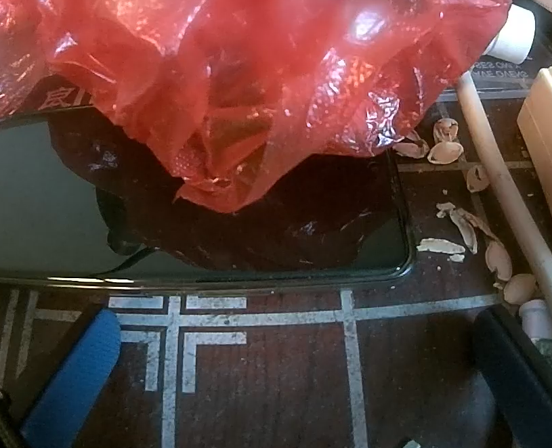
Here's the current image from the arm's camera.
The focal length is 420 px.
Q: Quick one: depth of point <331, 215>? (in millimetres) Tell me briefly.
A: Around 158 mm.
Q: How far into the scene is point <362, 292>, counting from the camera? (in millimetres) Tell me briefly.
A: About 145 mm.
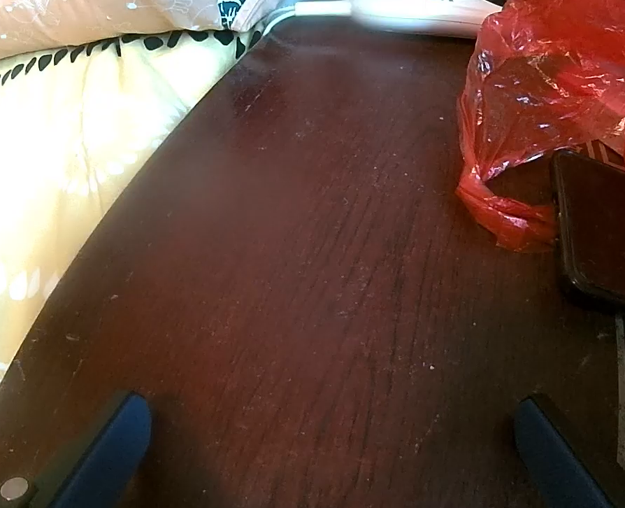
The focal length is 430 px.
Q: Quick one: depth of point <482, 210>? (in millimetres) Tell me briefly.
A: Around 149 mm.
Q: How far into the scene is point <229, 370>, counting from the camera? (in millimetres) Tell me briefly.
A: About 117 mm.
